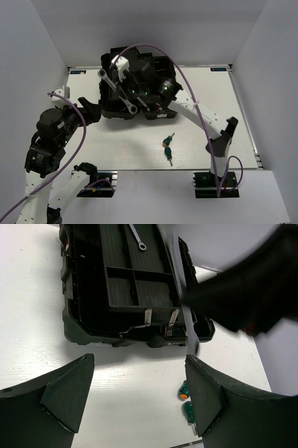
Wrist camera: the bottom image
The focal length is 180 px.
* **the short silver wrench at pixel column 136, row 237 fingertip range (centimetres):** 38
